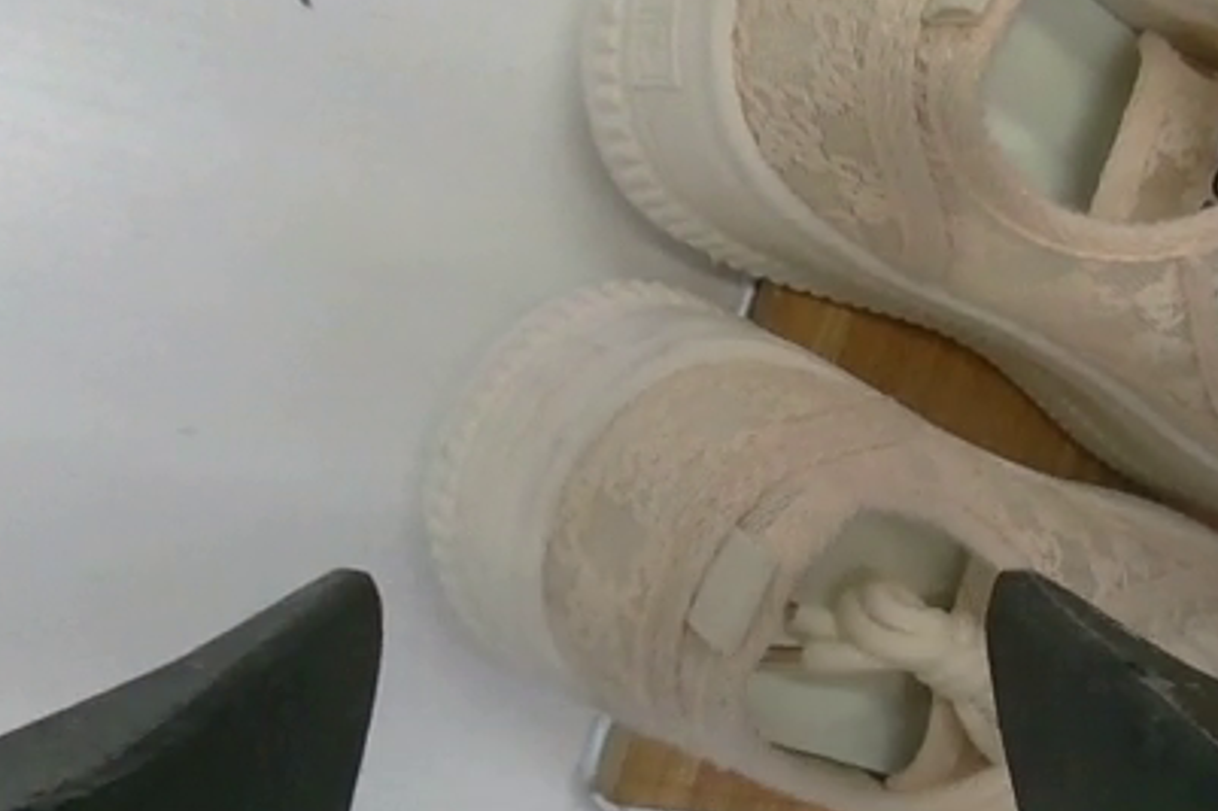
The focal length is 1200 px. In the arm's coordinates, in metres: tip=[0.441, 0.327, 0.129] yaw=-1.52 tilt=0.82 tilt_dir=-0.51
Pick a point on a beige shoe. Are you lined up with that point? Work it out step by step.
Beige shoe: at (694, 526)
Where the gripper would land if lowered vertically: (508, 502)
Error right in the picture: about 0.016 m
Error up in the picture: about 0.002 m
Picture right, in the arm's axes = (cos(yaw), sin(yaw)) = (cos(-1.52), sin(-1.52)) = (0.051, -0.999)
Picture up, in the arm's axes = (-sin(yaw), cos(yaw)) = (0.999, 0.051)
Move = error right * picture right + error up * picture up = 0.016 * (0.051, -0.999) + 0.002 * (0.999, 0.051) = (0.003, -0.016) m
Goal = tip + move = (0.441, 0.327) + (0.003, -0.016) = (0.444, 0.311) m
Distance to move = sqrt(0.003^2 + (-0.016)^2) = 0.016 m
Lined up (within 0.02 m)? 0.016 < 0.02, so yes
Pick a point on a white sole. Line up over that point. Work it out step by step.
White sole: at (660, 80)
Where the gripper would land if lowered vertically: (508, 502)
Error right in the picture: about 0.029 m
Error up in the picture: about 0.070 m
Picture right, in the arm's axes = (cos(yaw), sin(yaw)) = (cos(-1.52), sin(-1.52)) = (0.051, -0.999)
Picture up, in the arm's axes = (-sin(yaw), cos(yaw)) = (0.999, 0.051)
Move = error right * picture right + error up * picture up = 0.029 * (0.051, -0.999) + 0.070 * (0.999, 0.051) = (0.071, -0.025) m
Goal = tip + move = (0.441, 0.327) + (0.071, -0.025) = (0.512, 0.302) m
Distance to move = sqrt(0.071^2 + (-0.025)^2) = 0.075 m
Lined up before the move (within 0.02 m)? 0.075 >= 0.02, so no
